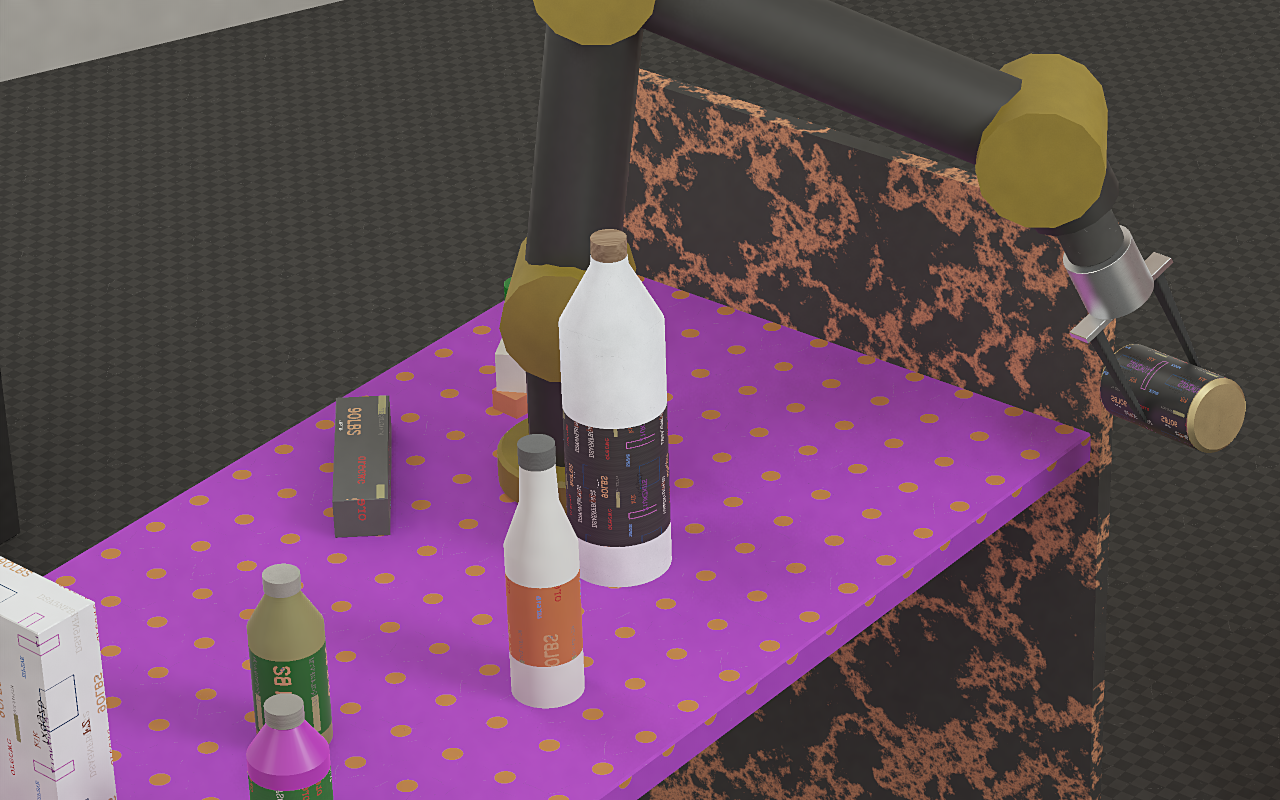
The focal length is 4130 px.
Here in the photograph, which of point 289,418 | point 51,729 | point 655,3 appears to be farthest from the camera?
point 289,418

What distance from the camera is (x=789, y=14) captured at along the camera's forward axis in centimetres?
335.6

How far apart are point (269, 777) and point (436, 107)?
2.935 metres

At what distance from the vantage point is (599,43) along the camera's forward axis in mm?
3377

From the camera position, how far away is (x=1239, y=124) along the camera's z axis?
582.2cm

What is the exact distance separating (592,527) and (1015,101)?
50.7 cm

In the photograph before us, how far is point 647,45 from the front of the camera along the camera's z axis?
20.048ft

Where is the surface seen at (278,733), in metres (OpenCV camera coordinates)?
(-0.271, 0.250, 3.098)

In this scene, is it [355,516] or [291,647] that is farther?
[355,516]

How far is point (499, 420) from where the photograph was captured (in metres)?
3.746

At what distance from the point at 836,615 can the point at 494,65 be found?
8.959 ft

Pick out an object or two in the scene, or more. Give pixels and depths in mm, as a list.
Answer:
- bottle (288, 755): 3097 mm

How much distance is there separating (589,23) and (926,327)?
557 millimetres

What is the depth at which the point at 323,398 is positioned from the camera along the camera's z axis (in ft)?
17.122

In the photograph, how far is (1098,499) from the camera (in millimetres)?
3722

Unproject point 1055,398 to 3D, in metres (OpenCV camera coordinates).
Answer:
(0.373, -0.001, 3.704)

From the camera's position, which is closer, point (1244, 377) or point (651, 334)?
point (651, 334)

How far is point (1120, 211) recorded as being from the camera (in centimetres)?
560.1
